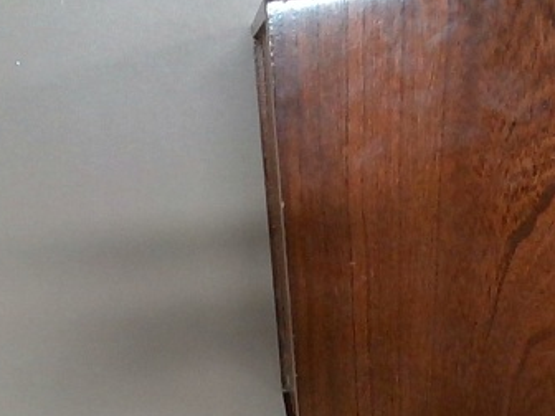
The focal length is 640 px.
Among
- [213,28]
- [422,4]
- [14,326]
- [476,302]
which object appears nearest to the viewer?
[422,4]

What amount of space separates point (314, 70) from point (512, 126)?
0.113 metres

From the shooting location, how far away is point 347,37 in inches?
13.59

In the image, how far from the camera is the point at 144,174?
0.555m

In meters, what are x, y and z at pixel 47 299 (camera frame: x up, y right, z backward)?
(-0.084, -0.212, -0.570)

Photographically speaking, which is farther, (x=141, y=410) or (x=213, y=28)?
(x=141, y=410)

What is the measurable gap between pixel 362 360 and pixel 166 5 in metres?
0.329

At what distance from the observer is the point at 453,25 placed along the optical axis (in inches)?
13.72

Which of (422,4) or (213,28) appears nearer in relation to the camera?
(422,4)

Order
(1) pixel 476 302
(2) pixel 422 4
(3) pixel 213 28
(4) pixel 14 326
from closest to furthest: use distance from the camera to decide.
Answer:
(2) pixel 422 4
(1) pixel 476 302
(3) pixel 213 28
(4) pixel 14 326

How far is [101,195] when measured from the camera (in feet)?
1.822

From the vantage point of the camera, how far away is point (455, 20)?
1.142 feet

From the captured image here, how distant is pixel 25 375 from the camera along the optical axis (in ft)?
1.915

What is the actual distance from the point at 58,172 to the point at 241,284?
192 mm

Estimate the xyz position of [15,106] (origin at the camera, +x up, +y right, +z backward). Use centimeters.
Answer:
(8.8, -22.5, -53.3)

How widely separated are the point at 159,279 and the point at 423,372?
0.272m

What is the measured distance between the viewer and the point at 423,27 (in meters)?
0.347

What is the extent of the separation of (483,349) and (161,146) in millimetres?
308

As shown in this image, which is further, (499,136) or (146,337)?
(146,337)

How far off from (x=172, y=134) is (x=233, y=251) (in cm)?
11.8

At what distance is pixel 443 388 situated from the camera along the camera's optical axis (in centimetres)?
39.1

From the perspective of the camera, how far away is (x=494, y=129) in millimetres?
361

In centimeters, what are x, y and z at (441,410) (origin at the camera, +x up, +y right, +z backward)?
(-12.2, 9.8, -39.3)
